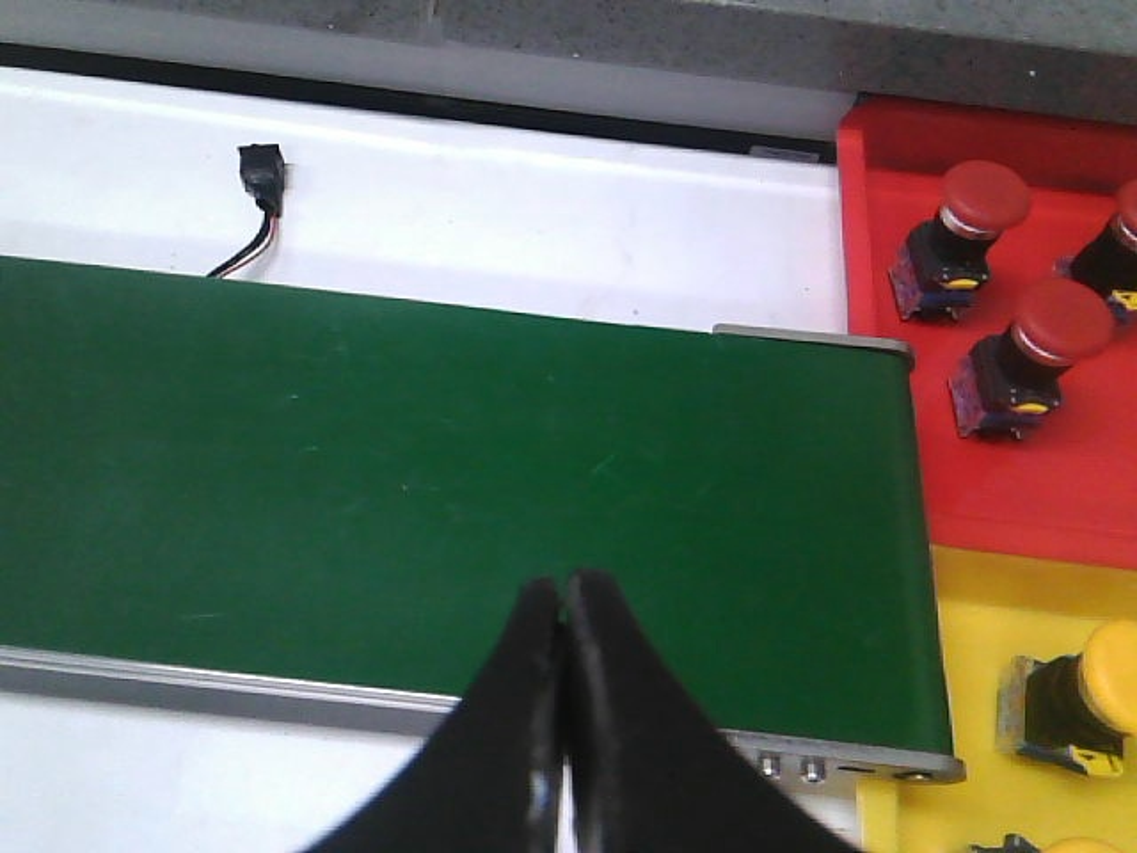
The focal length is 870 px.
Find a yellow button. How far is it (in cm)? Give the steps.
Pixel: (1107, 667)
Opposite edges: (1108, 622), (1108, 724)
Apparent size = 724 - 622 = 102 px
Physical size: about 3.1 cm
Depth = focal length * physical size / apparent size = 870 * 3.1 / 102 = 26.4 cm
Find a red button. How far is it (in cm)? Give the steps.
Pixel: (985, 194)
Opposite edges: (944, 196), (1029, 196)
Apparent size = 1029 - 944 = 85 px
Physical size: about 3.5 cm
Depth = focal length * physical size / apparent size = 870 * 3.5 / 85 = 35.8 cm
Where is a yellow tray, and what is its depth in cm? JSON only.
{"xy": [1004, 605], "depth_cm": 35.8}
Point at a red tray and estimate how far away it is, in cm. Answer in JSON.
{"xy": [1052, 493], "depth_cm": 38.6}
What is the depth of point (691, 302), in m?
0.434
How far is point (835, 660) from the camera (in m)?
0.280
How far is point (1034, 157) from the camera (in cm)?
46.0
